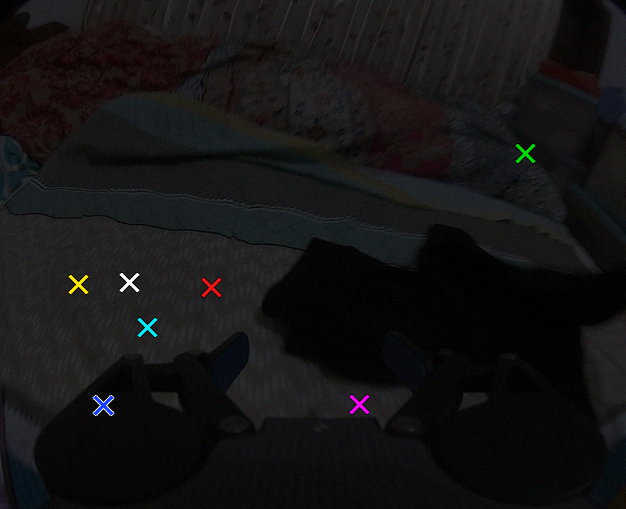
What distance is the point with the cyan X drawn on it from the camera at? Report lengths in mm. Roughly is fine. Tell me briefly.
Around 232 millimetres.

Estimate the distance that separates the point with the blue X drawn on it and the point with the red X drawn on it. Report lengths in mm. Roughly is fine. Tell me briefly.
244 millimetres or so.

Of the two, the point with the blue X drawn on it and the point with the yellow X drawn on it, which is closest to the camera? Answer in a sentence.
The point with the blue X drawn on it, I think.

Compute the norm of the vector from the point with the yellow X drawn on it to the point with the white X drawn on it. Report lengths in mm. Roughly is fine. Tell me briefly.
Somewhere around 66 millimetres.

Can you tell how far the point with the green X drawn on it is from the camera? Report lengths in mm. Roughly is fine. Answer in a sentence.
That's 727 millimetres.

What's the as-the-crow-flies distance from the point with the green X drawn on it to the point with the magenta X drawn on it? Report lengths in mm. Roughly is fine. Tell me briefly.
Looks like 945 millimetres.

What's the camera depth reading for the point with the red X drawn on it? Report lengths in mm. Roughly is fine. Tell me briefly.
Maybe 291 millimetres.

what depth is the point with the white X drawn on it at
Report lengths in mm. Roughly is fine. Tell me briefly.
Around 263 millimetres.

